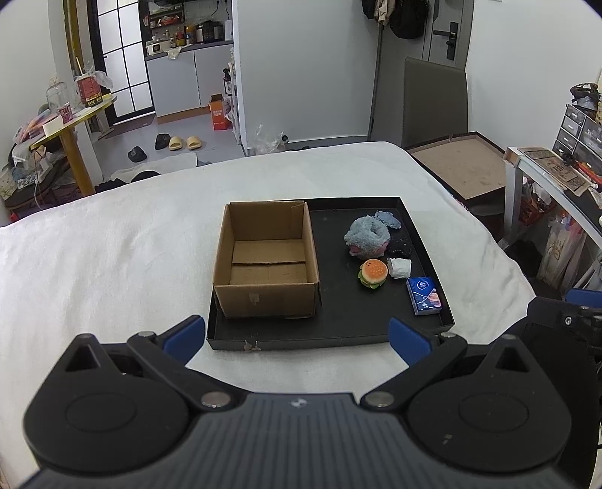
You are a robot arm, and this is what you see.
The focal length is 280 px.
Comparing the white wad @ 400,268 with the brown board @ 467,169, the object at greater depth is the brown board.
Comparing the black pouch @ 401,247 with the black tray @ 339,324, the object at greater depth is the black pouch.
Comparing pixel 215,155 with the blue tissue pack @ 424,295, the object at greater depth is pixel 215,155.
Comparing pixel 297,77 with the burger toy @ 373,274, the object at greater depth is pixel 297,77.
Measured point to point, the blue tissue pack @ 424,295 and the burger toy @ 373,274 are 100mm apart.
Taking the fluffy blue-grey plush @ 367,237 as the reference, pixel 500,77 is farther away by 235mm.
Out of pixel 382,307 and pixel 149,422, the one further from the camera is pixel 382,307.
